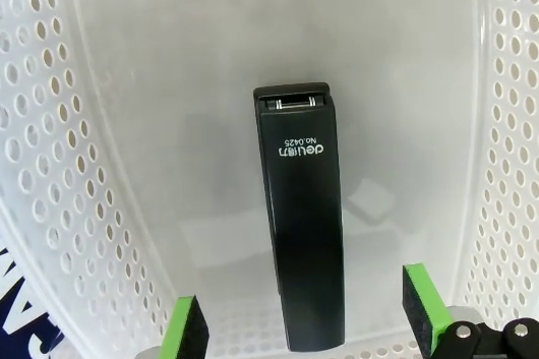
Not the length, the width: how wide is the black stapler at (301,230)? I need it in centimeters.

2.8

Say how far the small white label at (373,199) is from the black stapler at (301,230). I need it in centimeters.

6.6

